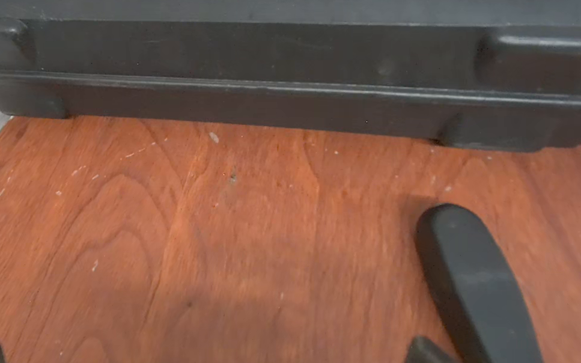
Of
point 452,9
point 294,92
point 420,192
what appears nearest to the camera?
point 452,9

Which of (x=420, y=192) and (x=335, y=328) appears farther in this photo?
(x=420, y=192)

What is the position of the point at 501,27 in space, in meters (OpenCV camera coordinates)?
(0.074, -0.053, 0.157)

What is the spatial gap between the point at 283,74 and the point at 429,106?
0.062 metres

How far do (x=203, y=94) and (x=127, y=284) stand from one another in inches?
3.42

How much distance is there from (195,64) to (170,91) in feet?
0.067

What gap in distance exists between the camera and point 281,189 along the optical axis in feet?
0.658

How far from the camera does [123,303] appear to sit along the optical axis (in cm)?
16.9

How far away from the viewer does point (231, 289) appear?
17.5 centimetres

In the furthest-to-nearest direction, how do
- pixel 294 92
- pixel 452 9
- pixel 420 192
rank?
pixel 420 192 > pixel 294 92 > pixel 452 9

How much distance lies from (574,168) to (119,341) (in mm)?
213

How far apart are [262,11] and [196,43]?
31mm

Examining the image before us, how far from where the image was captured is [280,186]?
0.661ft

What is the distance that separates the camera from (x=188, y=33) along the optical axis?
0.525ft

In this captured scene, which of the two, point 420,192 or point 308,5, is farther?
point 420,192

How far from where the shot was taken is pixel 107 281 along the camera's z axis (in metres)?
0.174

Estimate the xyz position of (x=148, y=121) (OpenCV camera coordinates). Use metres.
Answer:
(-0.083, -0.032, 0.221)

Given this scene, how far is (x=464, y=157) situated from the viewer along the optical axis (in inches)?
8.46

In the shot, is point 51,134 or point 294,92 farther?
point 51,134

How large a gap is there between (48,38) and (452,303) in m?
0.194

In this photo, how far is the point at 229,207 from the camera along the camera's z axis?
19.5 centimetres

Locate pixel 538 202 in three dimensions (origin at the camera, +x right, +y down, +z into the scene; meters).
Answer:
(0.104, 0.006, 0.204)

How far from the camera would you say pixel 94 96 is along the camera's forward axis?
0.623 ft
